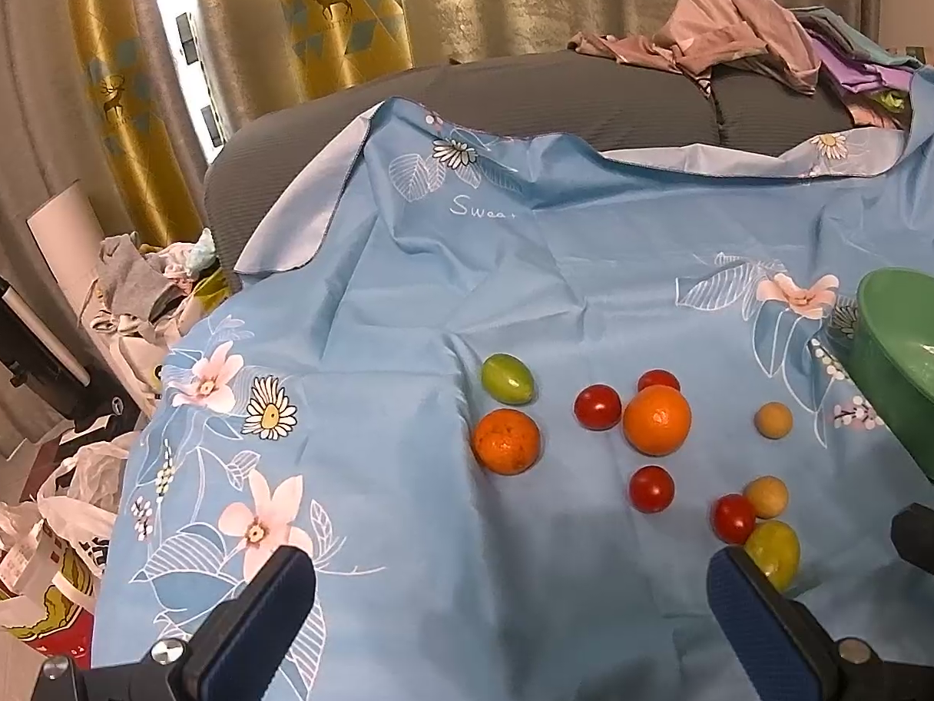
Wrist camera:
Grasp planning: width of the orange fruit near (658, 415)?
[a] 20 mm [b] 10 mm [c] 42 mm [d] 87 mm
-> c
